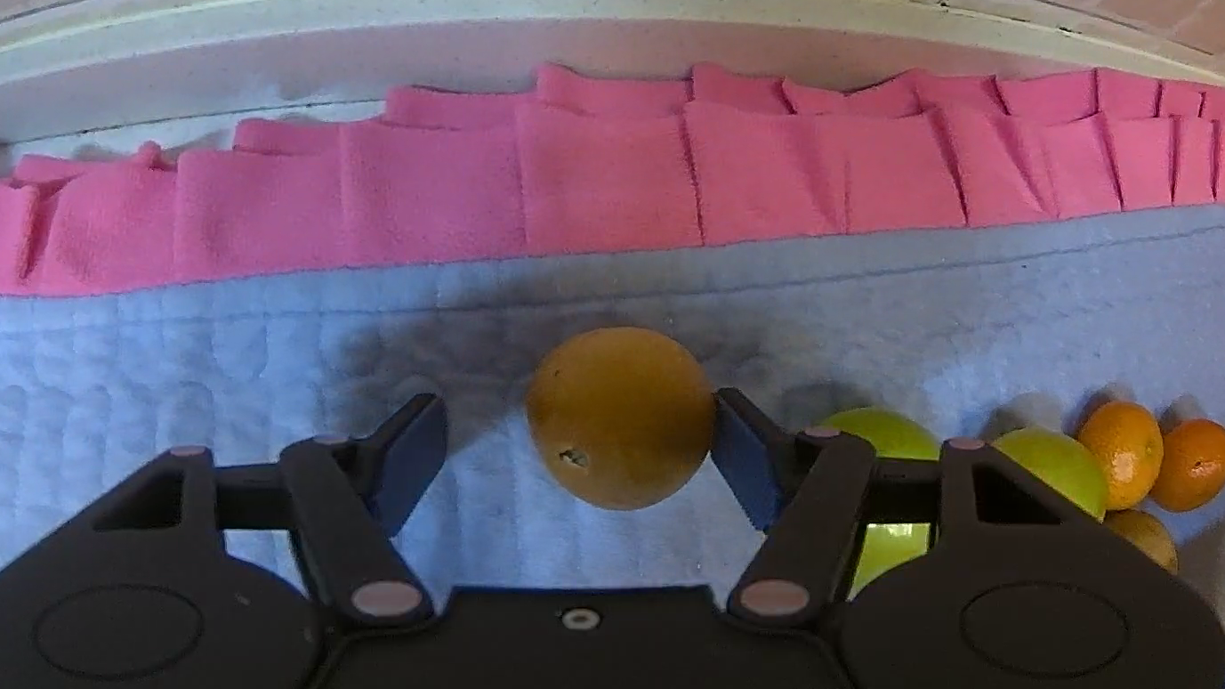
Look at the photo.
In this picture, the brown round fruit at (x=618, y=404) is positioned, with respect to the green fruit at (x=1053, y=457), to the left.
Answer: to be horizontally centred in the photo, the orange at (x=1122, y=437) moves left.
